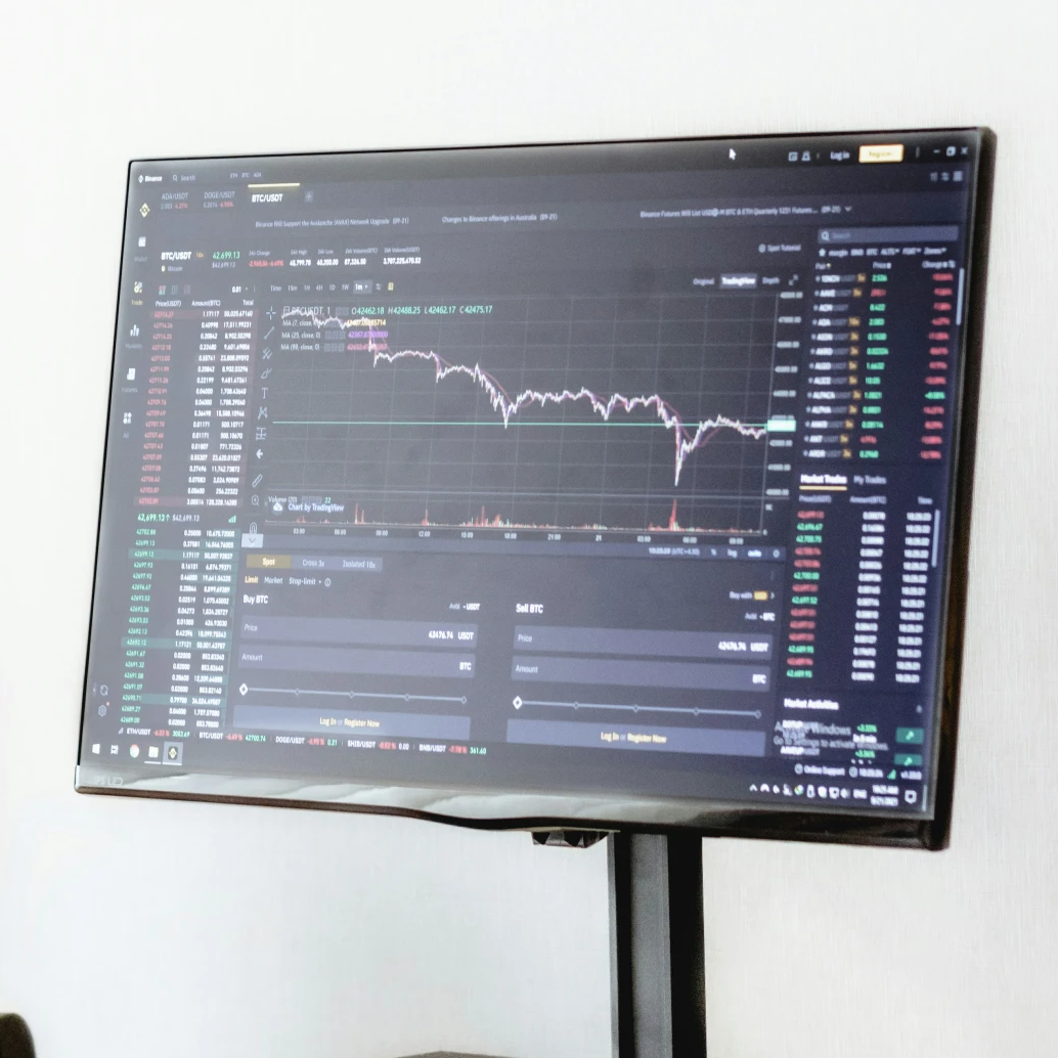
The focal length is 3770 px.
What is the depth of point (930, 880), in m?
2.200
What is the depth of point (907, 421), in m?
1.960
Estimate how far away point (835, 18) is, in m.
2.300
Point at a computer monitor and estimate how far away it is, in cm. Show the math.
Pixel: (548, 484)
Edge pixels: (98, 528), (970, 455)
Apparent size = √((970 − 98)² + (528 − 455)²) = 875 px
True size ≈ 47.5 cm
Distance from the camera = focal length × true size / apparent size = 3770 × 47.5 / 875 = 204.7 cm
